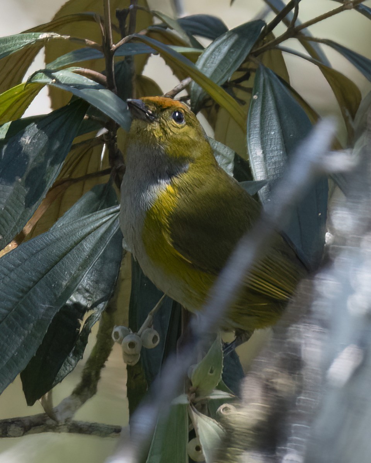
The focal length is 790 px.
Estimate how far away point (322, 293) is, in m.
0.136
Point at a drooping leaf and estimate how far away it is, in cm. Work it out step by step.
Location: (74, 305)
Endpoints: (30, 404), (113, 191)
Apparent size = √((113 - 30)² + (404 - 191)²) = 229 px
Actual size ≈ 7.3 cm
Depth = focal length · actual size / apparent size = 790 · 7.3 / 229 = 25.2 cm
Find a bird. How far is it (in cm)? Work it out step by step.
Location: (196, 218)
Endpoints: (127, 100), (264, 326)
Apparent size = √((264 - 127)² + (326 - 100)²) = 264 px
Actual size ≈ 8.3 cm
Depth = focal length · actual size / apparent size = 790 · 8.3 / 264 = 24.8 cm
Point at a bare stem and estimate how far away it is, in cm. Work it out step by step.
Location: (90, 370)
Endpoints: (65, 421), (113, 314)
Apparent size = √((113 - 65)² + (421 - 314)²) = 117 px
Actual size ≈ 4.4 cm
Depth = focal length · actual size / apparent size = 790 · 4.4 / 117 = 29.7 cm
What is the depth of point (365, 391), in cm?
13.1
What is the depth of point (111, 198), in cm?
28.8
